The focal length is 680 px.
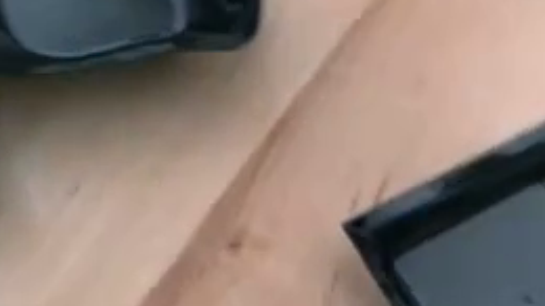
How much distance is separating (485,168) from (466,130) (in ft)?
0.07

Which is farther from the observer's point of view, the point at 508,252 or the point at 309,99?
the point at 309,99

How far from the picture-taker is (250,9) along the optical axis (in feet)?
0.52

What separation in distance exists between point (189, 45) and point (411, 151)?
0.06 metres

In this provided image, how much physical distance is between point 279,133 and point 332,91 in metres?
0.02

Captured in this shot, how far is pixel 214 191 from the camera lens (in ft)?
0.54

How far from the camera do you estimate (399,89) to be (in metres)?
0.18

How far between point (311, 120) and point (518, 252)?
0.199ft

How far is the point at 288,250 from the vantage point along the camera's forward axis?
6.15 inches

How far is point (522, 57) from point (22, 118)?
5.08 inches

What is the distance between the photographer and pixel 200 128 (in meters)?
0.17

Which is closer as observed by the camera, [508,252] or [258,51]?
[508,252]

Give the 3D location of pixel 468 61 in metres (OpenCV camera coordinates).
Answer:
(0.053, -0.024, 0.180)

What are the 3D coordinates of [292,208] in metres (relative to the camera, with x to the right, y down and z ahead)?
(0.005, 0.013, 0.161)

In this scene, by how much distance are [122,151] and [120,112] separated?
0.44 inches

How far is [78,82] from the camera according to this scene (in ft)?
0.59

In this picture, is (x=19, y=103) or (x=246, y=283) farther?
(x=19, y=103)

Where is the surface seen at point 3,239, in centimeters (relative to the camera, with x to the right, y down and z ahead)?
(-6.0, 2.0, 16.1)

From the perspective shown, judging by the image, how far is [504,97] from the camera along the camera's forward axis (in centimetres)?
17.4

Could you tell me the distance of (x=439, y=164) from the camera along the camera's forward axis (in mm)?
165

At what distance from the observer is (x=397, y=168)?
0.17 meters
